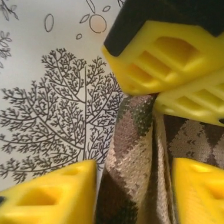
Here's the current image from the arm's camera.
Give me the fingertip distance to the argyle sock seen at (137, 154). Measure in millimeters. approx 8 millimeters
